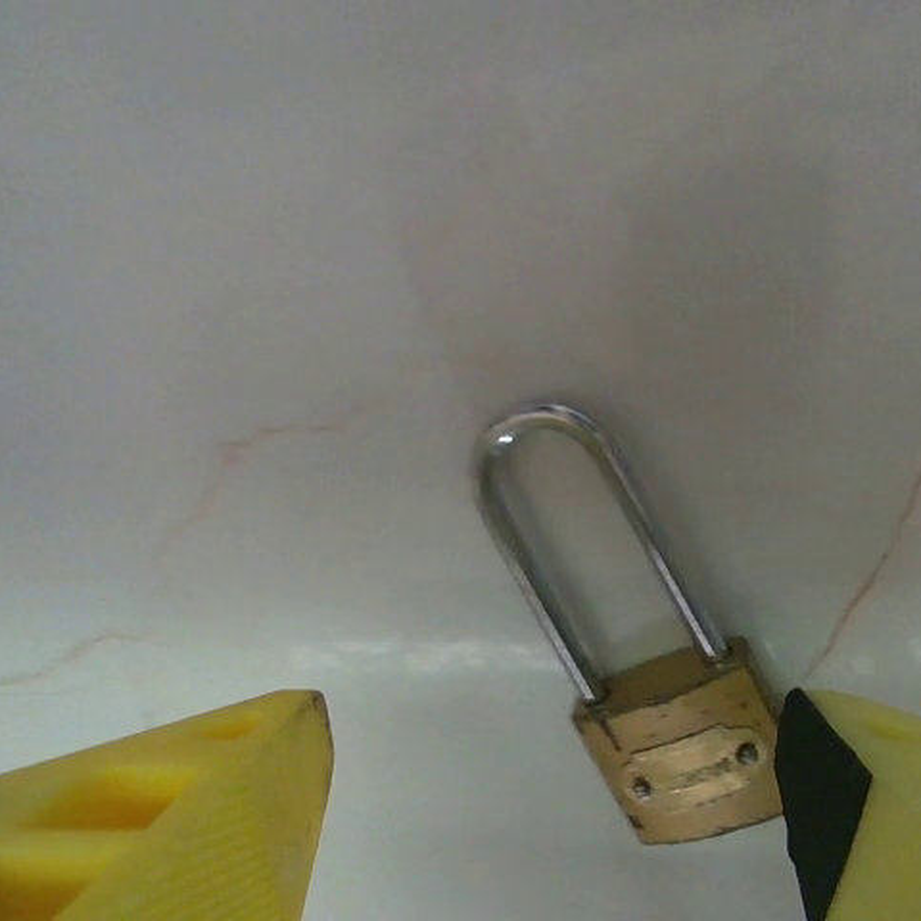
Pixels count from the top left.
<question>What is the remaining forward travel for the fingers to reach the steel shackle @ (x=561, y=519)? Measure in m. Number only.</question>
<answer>0.035</answer>
